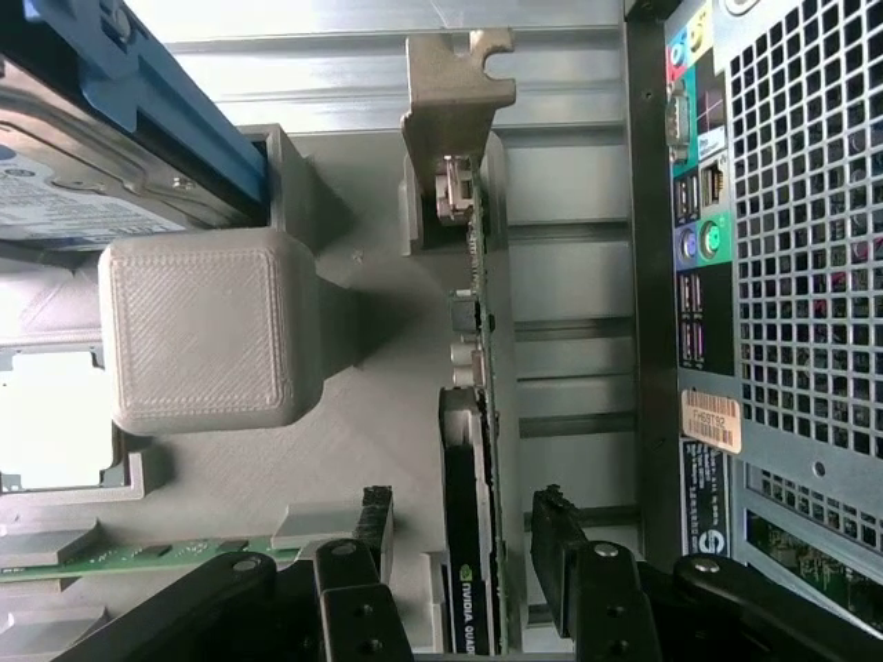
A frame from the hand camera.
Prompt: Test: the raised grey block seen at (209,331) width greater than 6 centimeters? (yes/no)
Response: No

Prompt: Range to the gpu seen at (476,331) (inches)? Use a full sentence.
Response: In camera coordinates, the gpu seen at (476,331) has a depth of 5.7 inches.

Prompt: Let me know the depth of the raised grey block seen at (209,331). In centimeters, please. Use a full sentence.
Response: The raised grey block seen at (209,331) lies at roughly 7.6 centimeters from the camera.

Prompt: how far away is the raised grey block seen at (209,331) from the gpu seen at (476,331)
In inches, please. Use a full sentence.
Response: Going straight from the gpu seen at (476,331) to the raised grey block seen at (209,331) covers 3.2 inches.

